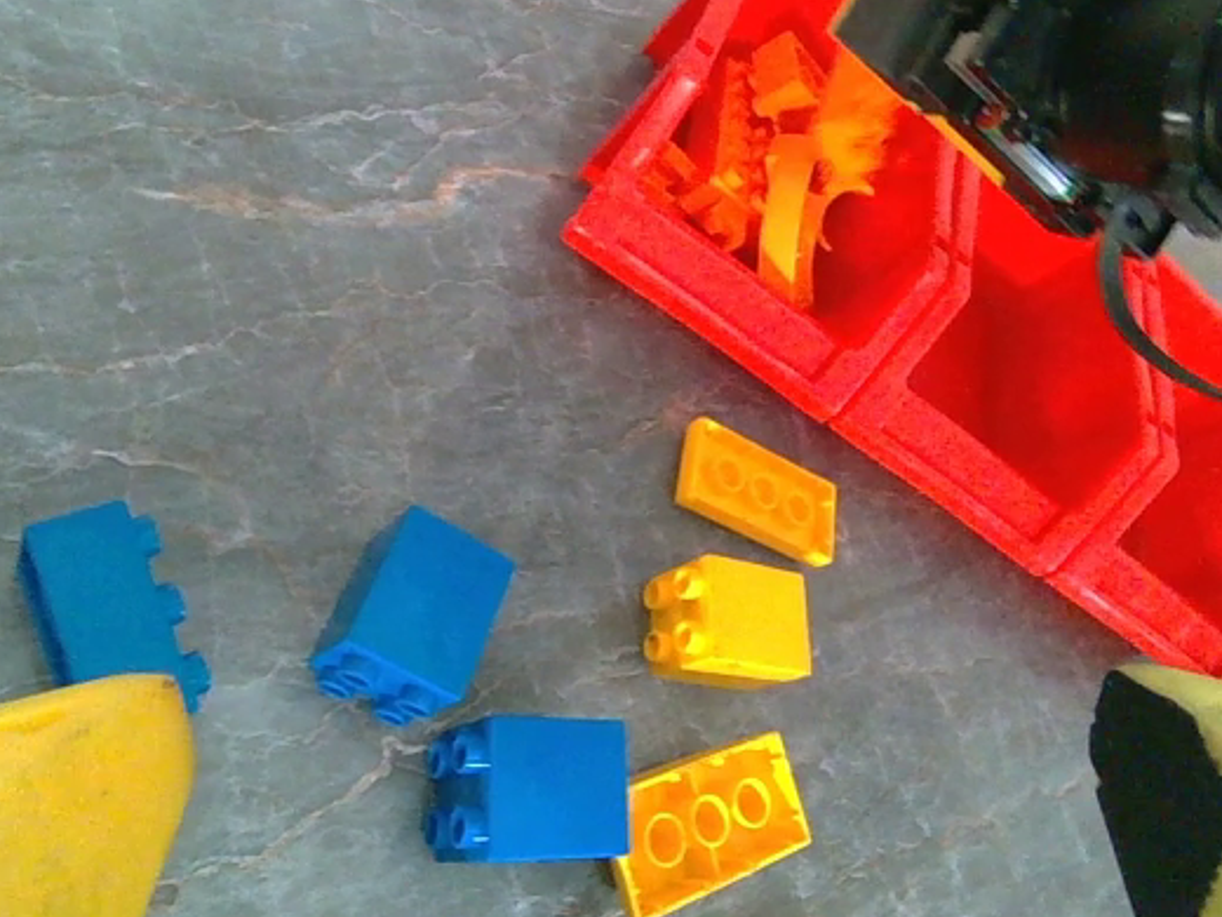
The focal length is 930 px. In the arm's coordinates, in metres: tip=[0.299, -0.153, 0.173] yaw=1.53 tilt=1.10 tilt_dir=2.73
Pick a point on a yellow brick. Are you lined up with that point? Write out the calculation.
Yellow brick: pixel (724, 614)
Going straight down, the gripper lands at: (231, 824)
Offset right in the picture ≈ 0.121 m
Offset up in the picture ≈ 0.059 m
Picture right, in the arm's axes = (cos(yaw), sin(yaw)) = (cos(1.53), sin(1.53)) = (0.041, 0.999)
Picture up, in the arm's axes = (-sin(yaw), cos(yaw)) = (-0.999, 0.041)
Move = offset right × picture right + offset up × picture up = 0.121 × (0.041, 0.999) + 0.059 × (-0.999, 0.041) = (-0.054, 0.123) m
New position = tip + move = (0.299, -0.153) + (-0.054, 0.123) = (0.245, -0.030) m
Length of the move = √((-0.054)² + 0.123²) = 0.134 m
Lined up (within 0.02 m)? 0.134 ≥ 0.02, so no
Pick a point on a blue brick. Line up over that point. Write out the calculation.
Blue brick: pixel (532, 786)
Going straight down, the gripper lands at: (231, 824)
Offset right in the picture ≈ 0.060 m
Offset up in the picture ≈ 0.008 m
Picture right, in the arm's axes = (cos(yaw), sin(yaw)) = (cos(1.53), sin(1.53)) = (0.041, 0.999)
Picture up, in the arm's axes = (-sin(yaw), cos(yaw)) = (-0.999, 0.041)
Move = offset right × picture right + offset up × picture up = 0.060 × (0.041, 0.999) + 0.008 × (-0.999, 0.041) = (-0.006, 0.060) m
New position = tip + move = (0.299, -0.153) + (-0.006, 0.060) = (0.293, -0.093) m
Length of the move = √((-0.006)² + 0.060²) = 0.060 m
Lined up before moving (within 0.02 m)? 0.060 ≥ 0.02, so no
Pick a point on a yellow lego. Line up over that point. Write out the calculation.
Yellow lego: pixel (715, 814)
Going straight down, the gripper lands at: (231, 824)
Offset right in the picture ≈ 0.124 m
Offset up in the picture ≈ 0.006 m
Picture right, in the arm's axes = (cos(yaw), sin(yaw)) = (cos(1.53), sin(1.53)) = (0.041, 0.999)
Picture up, in the arm's axes = (-sin(yaw), cos(yaw)) = (-0.999, 0.041)
Move = offset right × picture right + offset up × picture up = 0.124 × (0.041, 0.999) + 0.006 × (-0.999, 0.041) = (-0.001, 0.124) m
New position = tip + move = (0.299, -0.153) + (-0.001, 0.124) = (0.298, -0.029) m
Length of the move = √((-0.001)² + 0.124²) = 0.124 m
Lined up before moving (within 0.02 m)? 0.124 ≥ 0.02, so no
